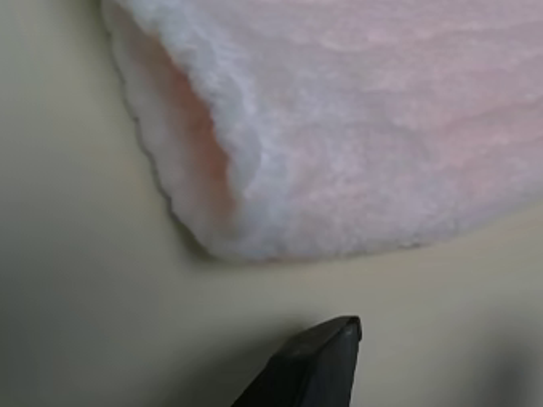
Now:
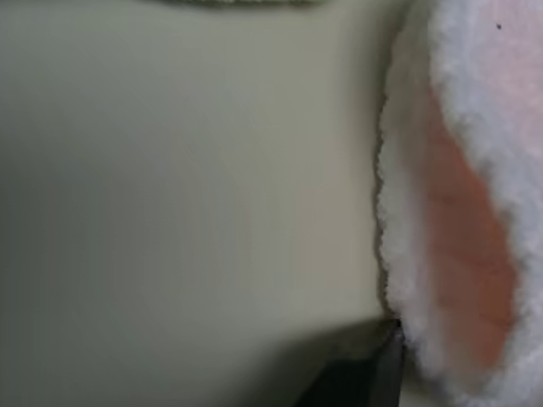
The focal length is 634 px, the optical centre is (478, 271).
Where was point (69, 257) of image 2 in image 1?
out of view
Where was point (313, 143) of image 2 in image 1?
[37, 65]
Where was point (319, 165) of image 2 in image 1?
[53, 85]
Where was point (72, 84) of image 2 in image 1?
out of view
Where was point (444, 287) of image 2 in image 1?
[193, 151]
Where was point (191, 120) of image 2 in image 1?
out of view
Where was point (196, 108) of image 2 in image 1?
out of view
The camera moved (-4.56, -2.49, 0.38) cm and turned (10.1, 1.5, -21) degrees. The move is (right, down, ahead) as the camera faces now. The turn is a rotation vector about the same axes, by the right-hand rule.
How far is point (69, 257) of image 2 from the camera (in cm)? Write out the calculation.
Same point in image 1: out of view, so can't triangulate
Depth: about 10.5 cm
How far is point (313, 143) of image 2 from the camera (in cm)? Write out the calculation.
Same point in image 1: (37, 65)
Lens distortion: too large to triangulate
Depth: about 13.9 cm
